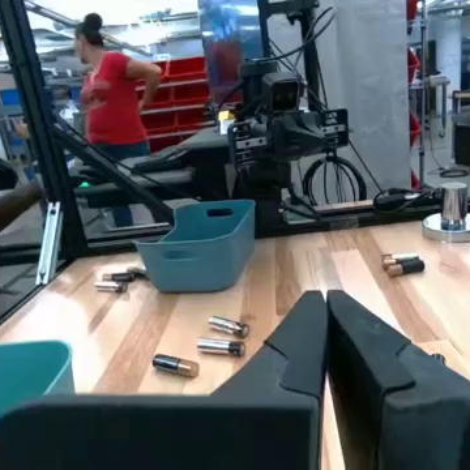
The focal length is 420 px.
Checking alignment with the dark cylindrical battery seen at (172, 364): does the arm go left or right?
left
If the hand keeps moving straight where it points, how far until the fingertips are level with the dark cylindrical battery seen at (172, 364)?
about 9.5 in
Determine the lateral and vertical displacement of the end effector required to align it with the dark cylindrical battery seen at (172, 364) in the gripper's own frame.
left by 4.6 in / down by 8.0 in
